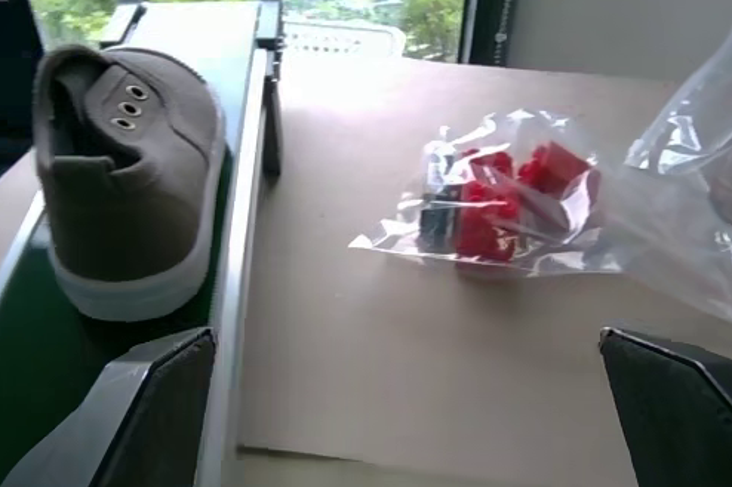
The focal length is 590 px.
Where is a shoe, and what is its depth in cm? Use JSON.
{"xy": [128, 170], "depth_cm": 18.2}
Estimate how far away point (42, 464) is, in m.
0.063
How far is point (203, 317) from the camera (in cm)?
20.5
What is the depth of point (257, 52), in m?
0.345
